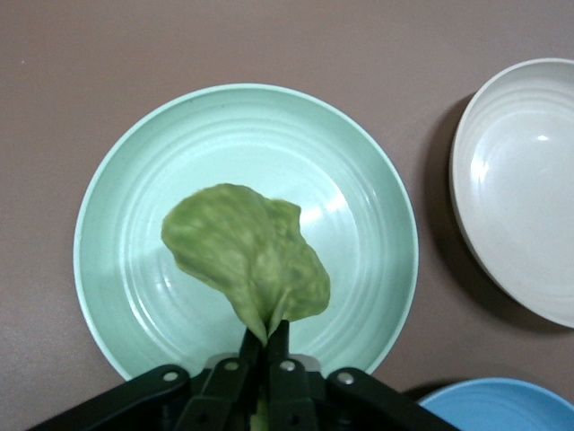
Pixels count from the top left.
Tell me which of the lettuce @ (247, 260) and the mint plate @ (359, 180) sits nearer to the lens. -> That would be the lettuce.
